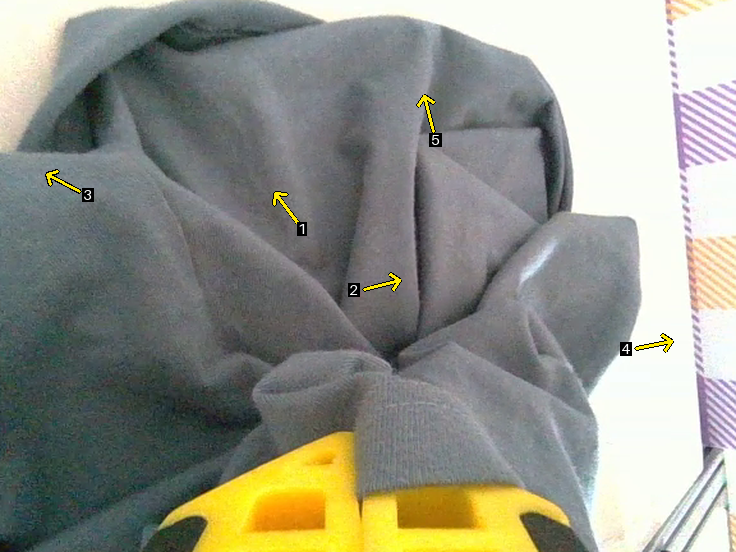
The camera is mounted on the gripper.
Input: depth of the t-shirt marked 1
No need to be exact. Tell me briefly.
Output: The camera sees the t-shirt marked 1 at a depth of 18 cm.
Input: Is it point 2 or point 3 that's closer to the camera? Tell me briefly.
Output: Comparing point 2 and point 3, the smaller distance from the camera belongs to point 3.
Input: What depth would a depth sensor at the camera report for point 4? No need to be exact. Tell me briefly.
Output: In this image, the depth of point 4 is roughly 51 cm.
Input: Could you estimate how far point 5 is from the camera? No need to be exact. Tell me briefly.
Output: Relative to the camera, point 5 sits at a depth of 22 cm.
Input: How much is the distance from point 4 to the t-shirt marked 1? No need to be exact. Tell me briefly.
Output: The real-world distance between point 4 and the t-shirt marked 1 is approximately 49 cm.
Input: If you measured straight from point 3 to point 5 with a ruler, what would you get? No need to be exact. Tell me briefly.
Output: Point 3 and point 5 are 15 cm apart.
